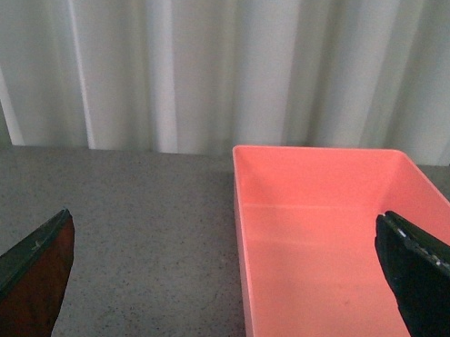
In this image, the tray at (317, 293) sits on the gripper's right.
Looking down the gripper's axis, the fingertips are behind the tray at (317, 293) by 0.20 m.
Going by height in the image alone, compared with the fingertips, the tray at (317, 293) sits lower.
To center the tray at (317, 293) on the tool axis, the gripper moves 0.14 m right and 0.29 m down.
